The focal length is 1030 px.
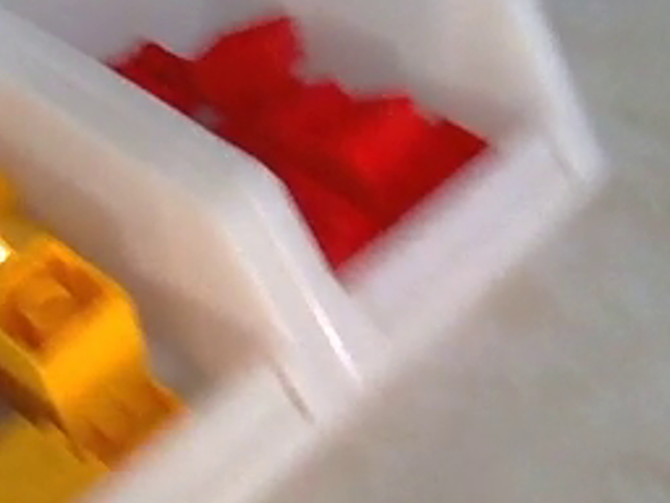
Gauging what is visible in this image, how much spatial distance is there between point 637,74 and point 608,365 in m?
0.142

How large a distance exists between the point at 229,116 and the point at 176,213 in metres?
0.113

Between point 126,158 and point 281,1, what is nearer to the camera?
point 126,158

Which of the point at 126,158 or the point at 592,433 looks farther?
the point at 592,433

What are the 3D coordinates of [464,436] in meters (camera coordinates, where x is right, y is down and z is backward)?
(0.038, 0.055, -0.310)

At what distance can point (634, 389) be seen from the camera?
323 mm

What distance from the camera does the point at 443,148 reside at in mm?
352

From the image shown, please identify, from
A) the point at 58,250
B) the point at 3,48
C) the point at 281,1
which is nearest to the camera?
the point at 58,250

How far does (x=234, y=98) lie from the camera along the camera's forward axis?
0.377 metres

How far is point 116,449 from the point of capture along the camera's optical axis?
0.280 m

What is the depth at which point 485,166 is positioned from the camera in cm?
32.3

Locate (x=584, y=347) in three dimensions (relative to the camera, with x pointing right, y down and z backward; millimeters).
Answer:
(77, 31, -333)

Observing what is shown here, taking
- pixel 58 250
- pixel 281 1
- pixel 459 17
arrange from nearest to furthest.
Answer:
pixel 58 250 < pixel 459 17 < pixel 281 1

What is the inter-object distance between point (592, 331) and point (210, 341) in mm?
125

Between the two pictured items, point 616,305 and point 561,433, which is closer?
point 561,433

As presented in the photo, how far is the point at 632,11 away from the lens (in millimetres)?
451

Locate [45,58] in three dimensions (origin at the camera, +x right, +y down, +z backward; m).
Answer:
(-0.084, -0.056, -0.300)

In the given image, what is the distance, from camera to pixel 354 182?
0.327 meters

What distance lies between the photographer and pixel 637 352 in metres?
0.333

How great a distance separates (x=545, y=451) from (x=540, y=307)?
0.179ft

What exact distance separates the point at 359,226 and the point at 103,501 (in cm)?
11.5

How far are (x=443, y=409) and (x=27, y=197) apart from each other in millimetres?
146

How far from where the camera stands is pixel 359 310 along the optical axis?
0.925 feet
